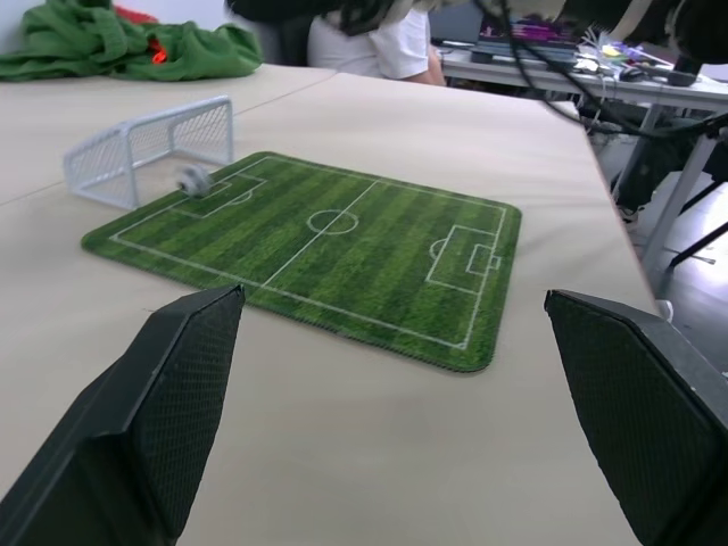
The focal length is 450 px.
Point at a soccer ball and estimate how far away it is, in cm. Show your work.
Pixel: (193, 179)
Endpoints: (178, 181), (211, 181)
Size in pixels = 211 - 178 = 33 px
Real size: about 2.2 cm
Depth = focal length * real size / size in pixels = 450 * 2.2 / 33 = 30.0 cm
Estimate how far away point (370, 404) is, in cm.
17.0
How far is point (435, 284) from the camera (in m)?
0.24
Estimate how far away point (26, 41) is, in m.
0.62
